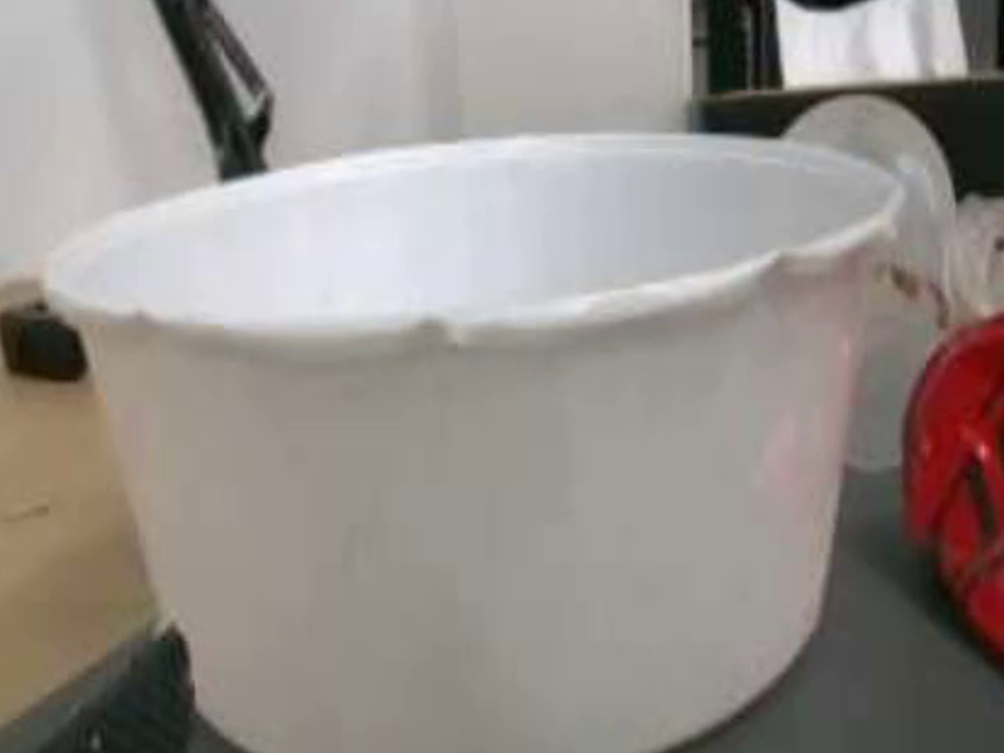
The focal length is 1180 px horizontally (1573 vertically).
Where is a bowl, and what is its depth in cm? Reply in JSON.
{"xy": [481, 415], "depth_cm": 24.6}
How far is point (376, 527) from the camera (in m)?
0.258
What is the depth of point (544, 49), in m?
0.792
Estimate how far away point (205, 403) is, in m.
0.258
